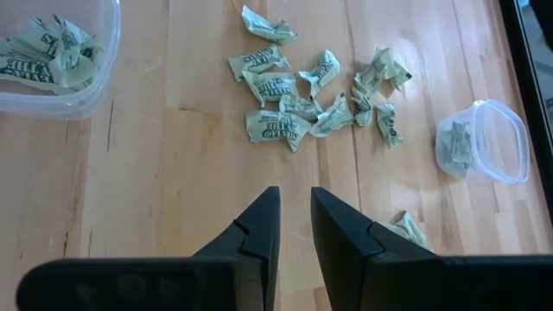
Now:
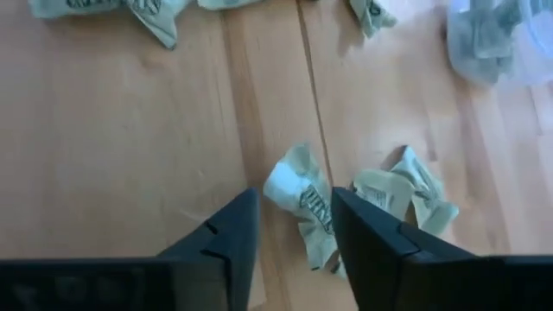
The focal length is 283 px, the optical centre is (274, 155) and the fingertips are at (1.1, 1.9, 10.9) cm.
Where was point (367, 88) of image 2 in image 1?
[385, 176]
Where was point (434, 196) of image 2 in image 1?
[419, 242]
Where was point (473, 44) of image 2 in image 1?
[451, 153]
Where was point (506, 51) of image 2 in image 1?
[469, 159]
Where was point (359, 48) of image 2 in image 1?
[383, 154]
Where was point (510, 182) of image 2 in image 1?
[472, 241]
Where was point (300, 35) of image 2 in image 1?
[352, 144]
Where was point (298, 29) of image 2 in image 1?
[351, 141]
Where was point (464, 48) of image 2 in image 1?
[446, 155]
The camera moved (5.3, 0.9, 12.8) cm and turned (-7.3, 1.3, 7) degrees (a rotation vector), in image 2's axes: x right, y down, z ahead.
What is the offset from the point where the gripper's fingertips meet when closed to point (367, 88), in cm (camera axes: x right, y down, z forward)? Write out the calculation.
In image 1: (385, 176)
Lens distortion: small
With the camera's turn undone = (385, 176) rotated by (7.3, -1.3, -7) degrees = (377, 127)
Shift in y = 127 − 88 = 39 px
Pixels from centre = 127 − 155 = -28 px
Depth = (focal length × move down − pixels from centre × move ahead) ÷ shift = (283 × 0.9 − (-28) × 12.8) ÷ 39 = (254.7 − (-358.4)) ÷ 39 = 613.1 ÷ 39 = 15.7 cm
Right of the camera = (x − centre x) × depth ÷ focal length = (367 − 274) × 15.7 ÷ 283 = 5.2 cm
Down from the camera = (y − centre y) × depth ÷ focal length = (88 − 155) × 15.7 ÷ 283 = -3.7 cm
From the fingertips = (right, down, depth) − fingertips = (5.2, -3.7, 15.7) − (1.1, 1.9, 10.9) = (4.1, -5.6, 4.8) cm
Is that point where the fingertips would close? no
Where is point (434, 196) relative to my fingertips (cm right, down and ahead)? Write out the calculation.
In image 1: (419, 242)
Lens distortion: small, but there's too little parallax to triangulate reliably
Depth by eye ≈ 16.1 cm
Right of the camera = (x − centre x) × depth ÷ focal length = (434 − 274) × 16.1 ÷ 283 = 9.1 cm
Down from the camera = (y − centre y) × depth ÷ focal length = (196 − 155) × 16.1 ÷ 283 = 2.3 cm
From the fingertips = (right, down, depth) − fingertips = (9.1, 2.3, 16.1) − (1.1, 1.9, 10.9) = (8.0, 0.4, 5.2) cm
Is that point where the fingertips would close? no
